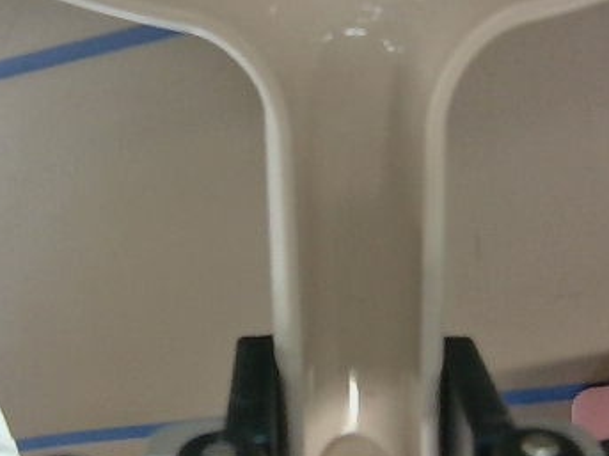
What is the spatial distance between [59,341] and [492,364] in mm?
257

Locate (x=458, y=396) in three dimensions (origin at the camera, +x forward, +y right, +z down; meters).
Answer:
(0.135, 0.025, 0.027)

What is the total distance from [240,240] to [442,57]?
322 millimetres

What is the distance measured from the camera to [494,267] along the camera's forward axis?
43.1 cm

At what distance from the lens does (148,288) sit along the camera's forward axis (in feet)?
1.575

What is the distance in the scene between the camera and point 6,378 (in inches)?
20.88

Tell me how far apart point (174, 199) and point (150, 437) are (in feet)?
0.552

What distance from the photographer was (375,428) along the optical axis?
0.509 ft

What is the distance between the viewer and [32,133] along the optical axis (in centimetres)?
45.3

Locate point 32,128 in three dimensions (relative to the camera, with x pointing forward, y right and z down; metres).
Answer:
(0.451, -0.149, -0.055)

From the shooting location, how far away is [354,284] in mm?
152

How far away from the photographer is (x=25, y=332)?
512 millimetres

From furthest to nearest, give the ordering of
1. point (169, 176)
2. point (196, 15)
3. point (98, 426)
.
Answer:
point (98, 426) → point (169, 176) → point (196, 15)

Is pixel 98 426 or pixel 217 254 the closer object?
pixel 217 254

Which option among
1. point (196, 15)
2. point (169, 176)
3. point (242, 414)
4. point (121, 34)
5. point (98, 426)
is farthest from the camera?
point (98, 426)

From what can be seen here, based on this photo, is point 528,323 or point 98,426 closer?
point 528,323

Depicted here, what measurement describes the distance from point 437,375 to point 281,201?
0.042 metres

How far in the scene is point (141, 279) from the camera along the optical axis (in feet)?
1.571

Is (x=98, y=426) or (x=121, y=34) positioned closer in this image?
(x=121, y=34)

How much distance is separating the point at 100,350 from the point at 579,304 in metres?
0.278

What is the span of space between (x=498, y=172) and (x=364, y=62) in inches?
10.73

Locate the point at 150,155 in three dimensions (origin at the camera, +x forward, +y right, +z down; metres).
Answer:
(0.444, -0.083, -0.039)

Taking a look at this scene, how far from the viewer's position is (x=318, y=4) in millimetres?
154
